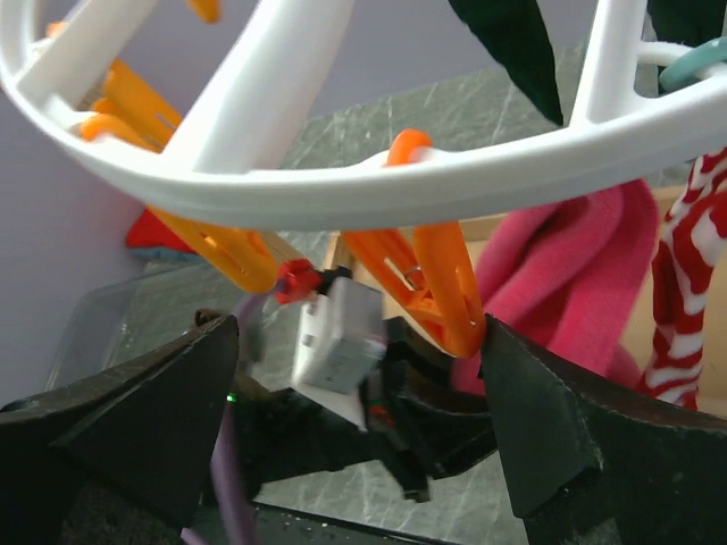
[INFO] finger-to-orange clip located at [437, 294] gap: 3.6 cm
